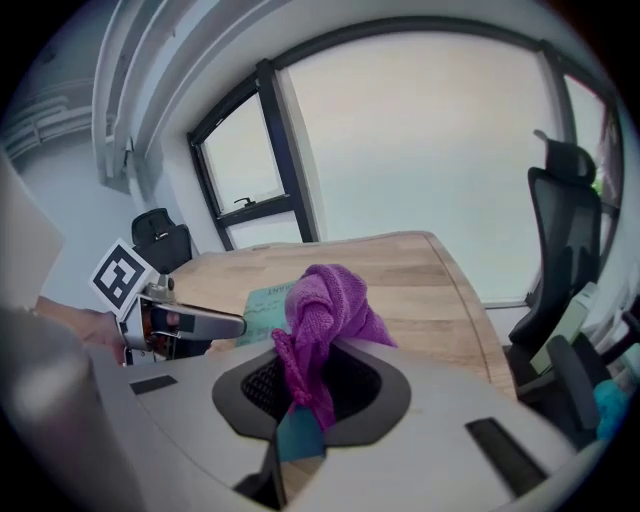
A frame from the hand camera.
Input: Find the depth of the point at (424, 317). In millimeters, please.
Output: 187
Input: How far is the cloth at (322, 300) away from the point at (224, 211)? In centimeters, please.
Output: 150.1
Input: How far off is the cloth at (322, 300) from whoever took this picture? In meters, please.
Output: 0.088
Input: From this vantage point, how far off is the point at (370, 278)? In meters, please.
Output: 0.301
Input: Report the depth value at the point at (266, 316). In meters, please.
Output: 0.202
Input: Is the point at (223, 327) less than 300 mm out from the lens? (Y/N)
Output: Y
